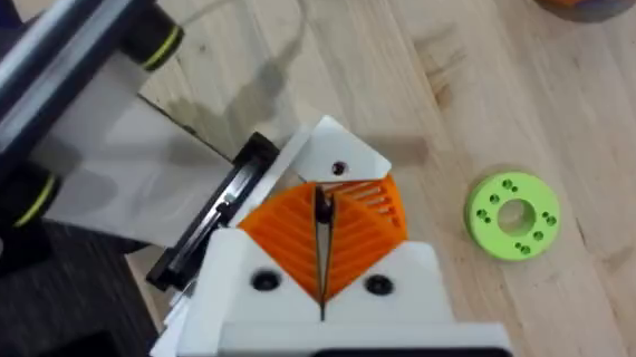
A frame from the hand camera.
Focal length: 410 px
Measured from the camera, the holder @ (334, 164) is 0.249m away.
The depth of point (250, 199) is 0.227m.
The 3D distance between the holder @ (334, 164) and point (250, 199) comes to 0.056m.
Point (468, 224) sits 0.422m from the camera.
